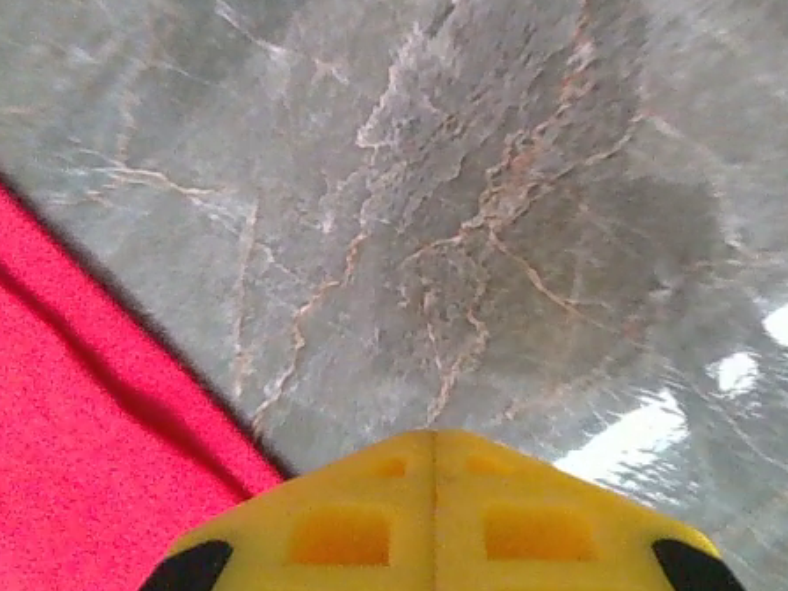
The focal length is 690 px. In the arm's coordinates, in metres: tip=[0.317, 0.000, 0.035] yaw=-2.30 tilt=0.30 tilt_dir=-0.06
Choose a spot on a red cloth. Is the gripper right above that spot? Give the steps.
Red cloth: pixel (46, 449)
Spot straight below the gripper: (465, 389)
Offset right in the picture ≈ -0.080 m
Offset up in the picture ≈ -0.019 m
Picture right, in the arm's axes = (cos(yaw), sin(yaw)) = (cos(-2.30), sin(-2.30)) = (-0.666, -0.746)
Picture up, in the arm's axes = (-sin(yaw), cos(yaw)) = (0.746, -0.666)
Move = offset right · picture right + offset up · picture up = -0.080 · (-0.666, -0.746) + (-0.019) · (0.746, -0.666) = (0.039, 0.072) m
New position = tip + move = (0.317, 0.000) + (0.039, 0.072) = (0.356, 0.072) m
Distance to move = √(0.039² + 0.072²) = 0.082 m
Lined up (within 0.02 m)? 0.082 ≥ 0.02, so no
